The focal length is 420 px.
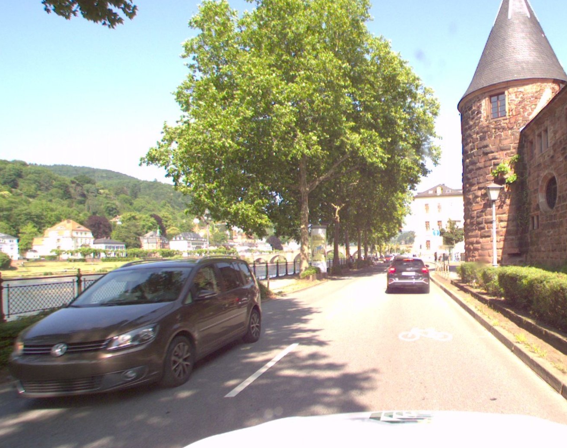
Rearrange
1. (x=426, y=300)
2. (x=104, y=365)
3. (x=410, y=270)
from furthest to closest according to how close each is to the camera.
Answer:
(x=410, y=270), (x=426, y=300), (x=104, y=365)

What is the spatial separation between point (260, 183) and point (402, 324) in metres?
20.7

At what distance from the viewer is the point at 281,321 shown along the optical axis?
1069 centimetres

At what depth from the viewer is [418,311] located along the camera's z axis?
11.2 meters

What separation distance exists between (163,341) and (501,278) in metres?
7.43

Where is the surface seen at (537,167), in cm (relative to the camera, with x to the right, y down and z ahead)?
(1403, -326, 2096)

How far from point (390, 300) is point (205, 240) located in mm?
10702

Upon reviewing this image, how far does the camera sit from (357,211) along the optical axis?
52.8 metres

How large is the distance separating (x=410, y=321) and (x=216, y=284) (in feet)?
14.4

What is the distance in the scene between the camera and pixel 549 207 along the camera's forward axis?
19.8m

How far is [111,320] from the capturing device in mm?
5606

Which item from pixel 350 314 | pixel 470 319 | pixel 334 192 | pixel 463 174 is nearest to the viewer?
pixel 470 319

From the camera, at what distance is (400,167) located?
31.6 metres

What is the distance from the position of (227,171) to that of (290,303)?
14186mm

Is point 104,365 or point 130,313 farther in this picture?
point 130,313

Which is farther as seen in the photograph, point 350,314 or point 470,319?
point 350,314

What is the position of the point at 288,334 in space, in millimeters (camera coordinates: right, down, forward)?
(136, 2228, 8661)

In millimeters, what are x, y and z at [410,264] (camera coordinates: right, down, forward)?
(5046, 1596, 16066)

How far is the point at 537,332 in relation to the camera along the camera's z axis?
5.97 m

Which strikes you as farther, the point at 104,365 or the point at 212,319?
the point at 212,319

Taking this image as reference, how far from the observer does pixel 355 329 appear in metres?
8.68

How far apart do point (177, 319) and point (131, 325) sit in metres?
0.52

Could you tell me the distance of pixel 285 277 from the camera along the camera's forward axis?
31608mm
